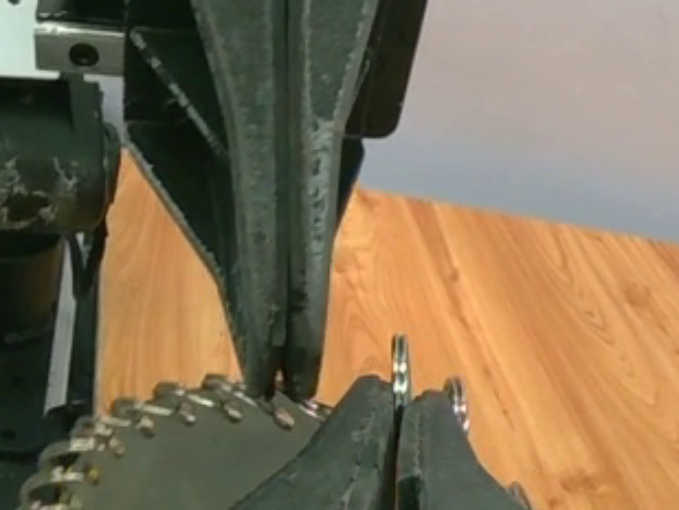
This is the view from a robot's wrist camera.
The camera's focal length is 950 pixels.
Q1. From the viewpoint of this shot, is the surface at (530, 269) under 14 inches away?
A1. No.

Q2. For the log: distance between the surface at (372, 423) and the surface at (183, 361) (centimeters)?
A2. 44.2 centimeters.

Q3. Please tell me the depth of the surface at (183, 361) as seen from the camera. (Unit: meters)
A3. 0.552 meters.

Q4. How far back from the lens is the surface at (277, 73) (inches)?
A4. 6.0 inches.

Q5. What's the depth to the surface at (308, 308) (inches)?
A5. 5.9 inches.

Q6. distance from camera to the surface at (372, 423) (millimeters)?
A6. 122 millimeters.

